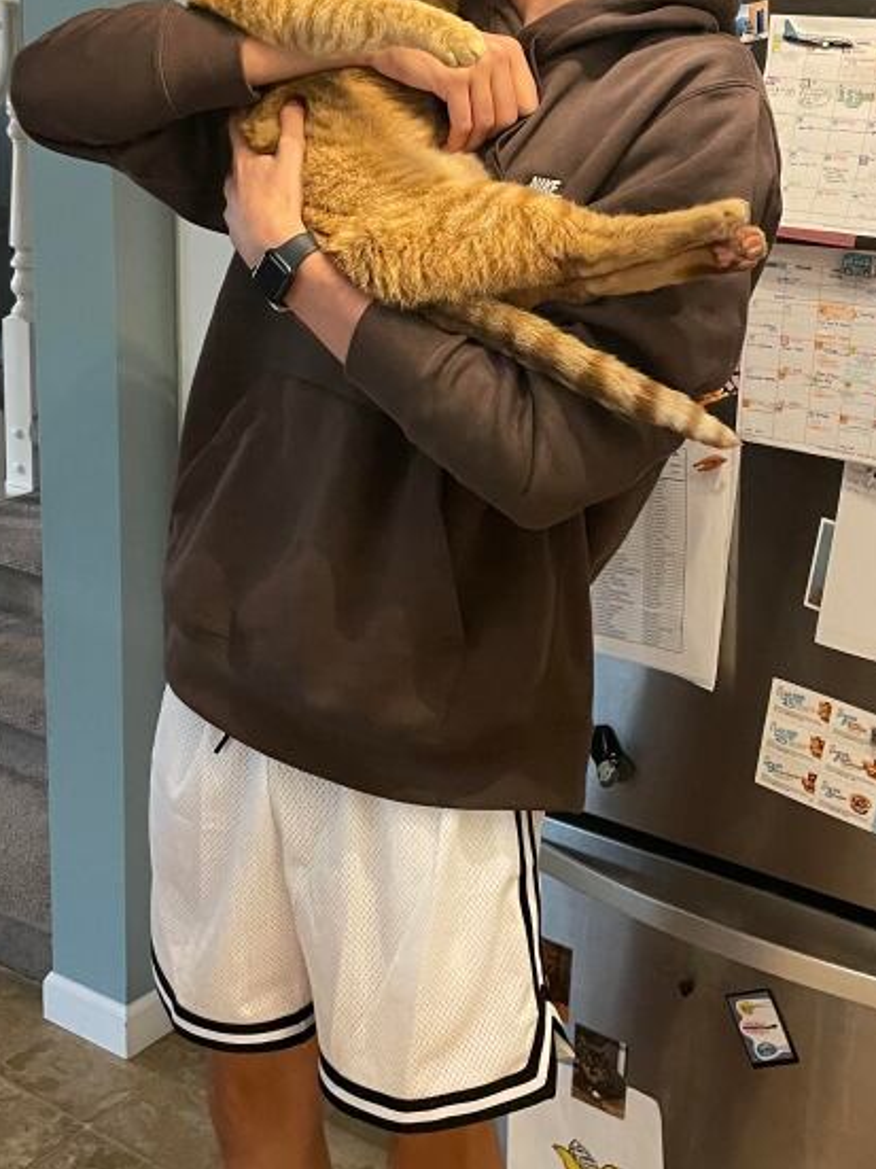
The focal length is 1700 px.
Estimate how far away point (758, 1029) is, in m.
1.77
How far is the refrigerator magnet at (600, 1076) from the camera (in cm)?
189.9
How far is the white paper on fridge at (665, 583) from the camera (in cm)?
177.0
